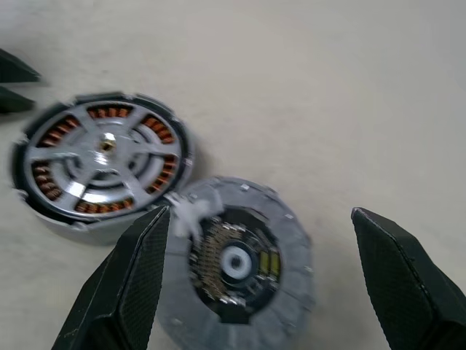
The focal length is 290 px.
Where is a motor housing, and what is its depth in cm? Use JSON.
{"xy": [101, 165], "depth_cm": 16.0}
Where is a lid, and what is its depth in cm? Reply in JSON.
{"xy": [236, 266], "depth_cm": 12.6}
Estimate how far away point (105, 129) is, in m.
0.172
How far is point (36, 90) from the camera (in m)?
0.208
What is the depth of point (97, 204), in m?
0.148
